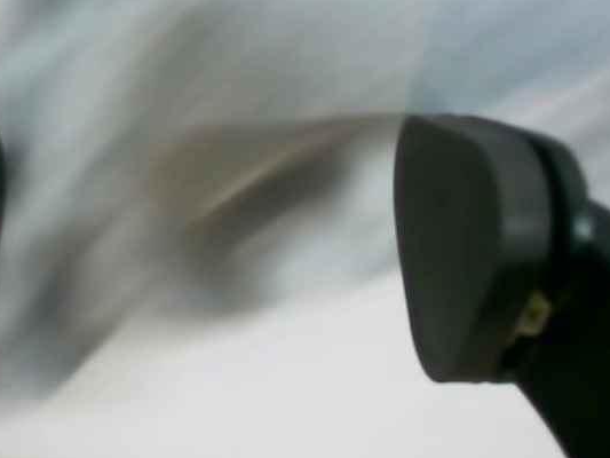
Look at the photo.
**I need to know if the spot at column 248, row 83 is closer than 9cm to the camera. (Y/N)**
N.

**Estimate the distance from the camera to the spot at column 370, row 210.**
~16.9cm.

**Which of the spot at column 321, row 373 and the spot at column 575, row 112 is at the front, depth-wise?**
The spot at column 575, row 112.

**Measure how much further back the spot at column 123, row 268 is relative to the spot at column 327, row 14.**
~2.6cm.

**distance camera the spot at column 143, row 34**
~16.6cm.

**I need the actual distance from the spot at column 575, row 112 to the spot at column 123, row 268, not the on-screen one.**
~12.6cm.

